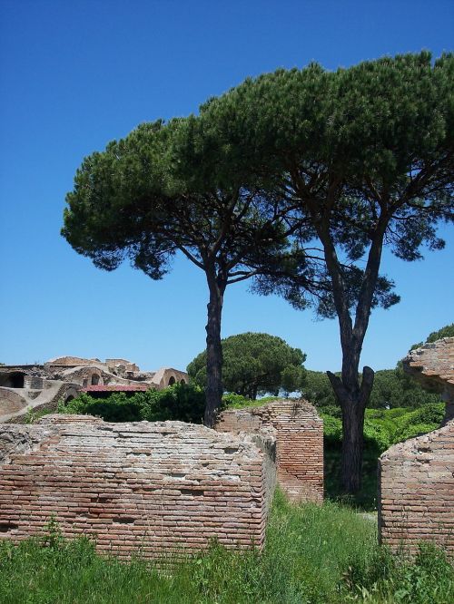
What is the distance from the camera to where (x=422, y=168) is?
12930 mm

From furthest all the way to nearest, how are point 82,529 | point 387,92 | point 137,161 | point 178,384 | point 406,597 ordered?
1. point 178,384
2. point 137,161
3. point 387,92
4. point 82,529
5. point 406,597

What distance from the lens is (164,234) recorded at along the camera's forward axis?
1633 cm

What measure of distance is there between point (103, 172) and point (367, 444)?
9.31 m

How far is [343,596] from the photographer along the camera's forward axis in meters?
5.05

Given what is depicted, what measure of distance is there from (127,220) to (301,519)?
31.4ft

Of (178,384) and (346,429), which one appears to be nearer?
(346,429)

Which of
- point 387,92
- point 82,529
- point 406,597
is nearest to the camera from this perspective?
point 406,597

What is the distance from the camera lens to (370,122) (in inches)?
451

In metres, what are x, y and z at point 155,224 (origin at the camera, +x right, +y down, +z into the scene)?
(-1.83, -1.99, 16.03)

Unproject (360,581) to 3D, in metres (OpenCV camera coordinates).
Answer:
(1.11, 2.33, 5.20)

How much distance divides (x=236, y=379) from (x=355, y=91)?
2127 centimetres

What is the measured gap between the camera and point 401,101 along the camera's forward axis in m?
11.4

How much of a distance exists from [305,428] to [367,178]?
17.1ft

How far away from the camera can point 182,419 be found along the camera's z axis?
16.8 m

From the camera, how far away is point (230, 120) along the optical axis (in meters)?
12.6

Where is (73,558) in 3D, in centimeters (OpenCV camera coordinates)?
(-130, 217, 529)

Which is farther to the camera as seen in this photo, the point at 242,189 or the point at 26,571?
the point at 242,189

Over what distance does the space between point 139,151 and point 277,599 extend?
12.3 meters

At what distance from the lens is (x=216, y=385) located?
14844 mm

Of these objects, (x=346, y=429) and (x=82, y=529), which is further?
(x=346, y=429)

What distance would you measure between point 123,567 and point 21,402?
17174 millimetres

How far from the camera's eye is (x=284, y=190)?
1450 centimetres
